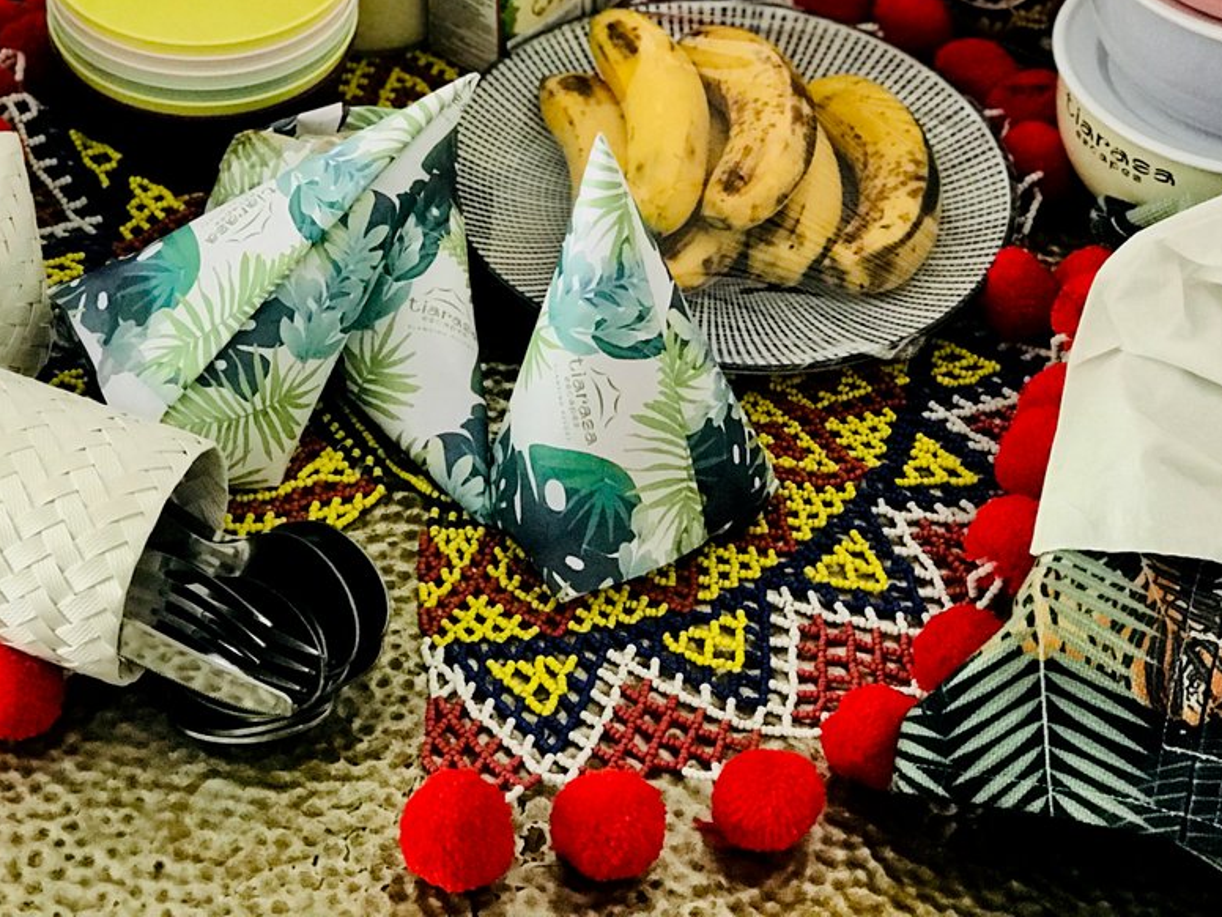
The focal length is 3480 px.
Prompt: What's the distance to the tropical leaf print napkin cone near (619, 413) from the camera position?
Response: 1.3 m

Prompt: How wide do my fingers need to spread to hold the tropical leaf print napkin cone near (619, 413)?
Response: 0.1 m

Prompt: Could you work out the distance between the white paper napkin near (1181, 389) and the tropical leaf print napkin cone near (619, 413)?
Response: 0.2 m

